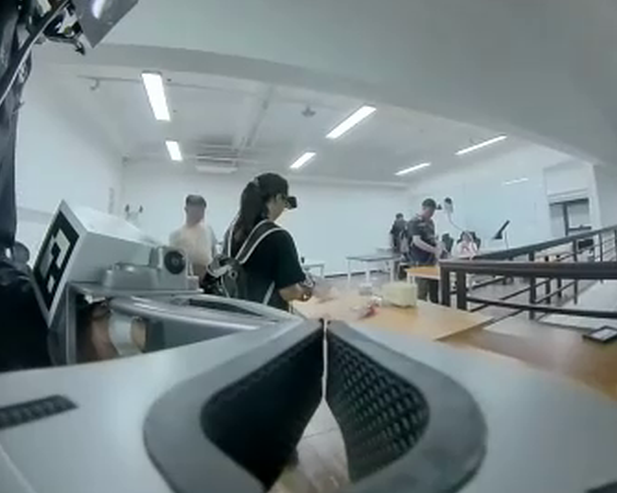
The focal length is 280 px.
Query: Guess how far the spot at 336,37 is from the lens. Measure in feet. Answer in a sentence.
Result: The spot at 336,37 has a depth from the camera of 4.7 feet.
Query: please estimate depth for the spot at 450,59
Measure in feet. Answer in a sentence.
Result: The spot at 450,59 appears at a camera distance of 5.8 feet.
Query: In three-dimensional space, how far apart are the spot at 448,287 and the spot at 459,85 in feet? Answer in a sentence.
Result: The 3D distance between the spot at 448,287 and the spot at 459,85 comes to 5.4 feet.
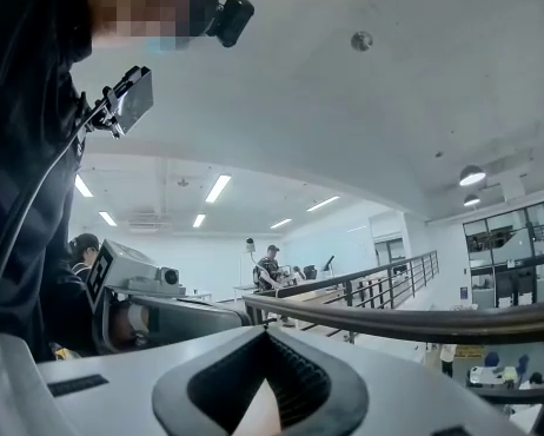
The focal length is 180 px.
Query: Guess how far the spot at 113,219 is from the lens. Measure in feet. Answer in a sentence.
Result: The spot at 113,219 has a depth from the camera of 13.7 feet.
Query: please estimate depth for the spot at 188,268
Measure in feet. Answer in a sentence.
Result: The spot at 188,268 appears at a camera distance of 18.6 feet.
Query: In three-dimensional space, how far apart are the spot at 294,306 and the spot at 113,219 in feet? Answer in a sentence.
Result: The 3D distance between the spot at 294,306 and the spot at 113,219 comes to 19.3 feet.
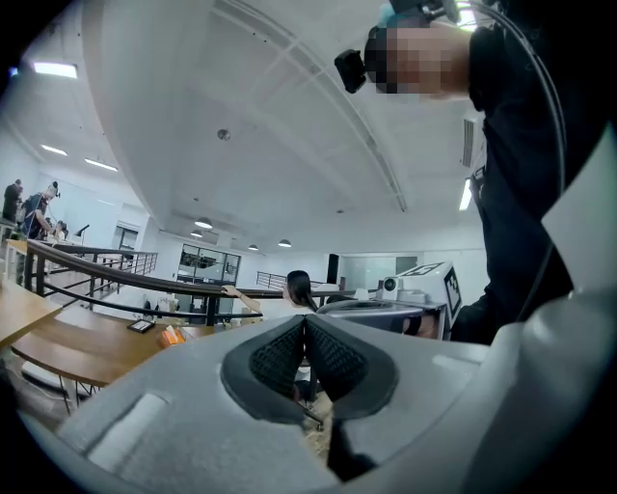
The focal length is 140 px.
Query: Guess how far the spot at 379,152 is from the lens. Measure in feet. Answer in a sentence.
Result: The spot at 379,152 has a depth from the camera of 7.6 feet.
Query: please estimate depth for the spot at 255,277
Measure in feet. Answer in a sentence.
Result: The spot at 255,277 appears at a camera distance of 28.3 feet.
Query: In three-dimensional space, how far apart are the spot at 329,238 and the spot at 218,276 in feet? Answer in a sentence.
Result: The 3D distance between the spot at 329,238 and the spot at 218,276 comes to 22.2 feet.
